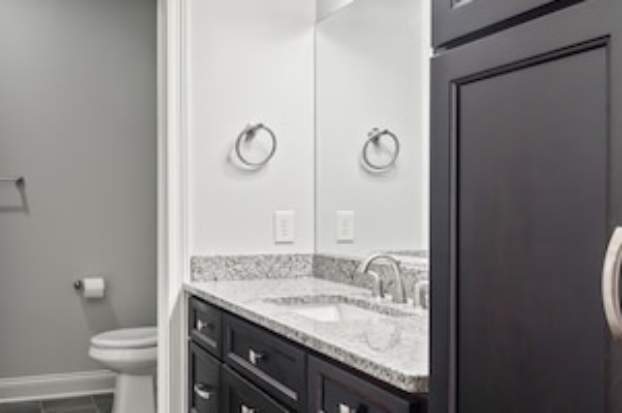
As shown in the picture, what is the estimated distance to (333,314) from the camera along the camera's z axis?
2.19 metres

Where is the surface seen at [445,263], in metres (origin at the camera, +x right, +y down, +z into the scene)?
(0.21, 0.09, 1.09)

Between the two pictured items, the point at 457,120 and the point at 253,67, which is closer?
the point at 457,120

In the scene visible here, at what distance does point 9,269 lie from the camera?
3578mm

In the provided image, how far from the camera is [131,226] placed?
3936mm

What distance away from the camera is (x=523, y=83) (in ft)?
3.08

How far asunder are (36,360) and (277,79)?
2321 millimetres

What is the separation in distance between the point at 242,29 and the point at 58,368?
2403mm

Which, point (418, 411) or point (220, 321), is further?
point (220, 321)

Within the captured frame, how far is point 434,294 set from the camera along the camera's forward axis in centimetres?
111

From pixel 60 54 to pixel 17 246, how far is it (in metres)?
1.20

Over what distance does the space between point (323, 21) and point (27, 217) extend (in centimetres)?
216

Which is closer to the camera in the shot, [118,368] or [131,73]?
[118,368]

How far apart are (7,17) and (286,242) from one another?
2.29 metres

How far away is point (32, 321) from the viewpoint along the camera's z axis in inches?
143

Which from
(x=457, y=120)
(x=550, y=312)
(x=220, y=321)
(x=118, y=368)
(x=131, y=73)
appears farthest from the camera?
(x=131, y=73)

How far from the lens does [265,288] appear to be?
7.91 ft

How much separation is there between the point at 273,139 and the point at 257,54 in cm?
36

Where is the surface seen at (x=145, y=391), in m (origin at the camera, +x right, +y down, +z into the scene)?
(-0.92, 1.02, 3.41)

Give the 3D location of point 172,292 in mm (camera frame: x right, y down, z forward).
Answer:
(-556, 341, 2472)

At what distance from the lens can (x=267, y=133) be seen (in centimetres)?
264

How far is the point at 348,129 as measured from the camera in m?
2.62

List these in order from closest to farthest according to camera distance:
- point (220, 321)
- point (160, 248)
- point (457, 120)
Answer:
point (457, 120)
point (220, 321)
point (160, 248)
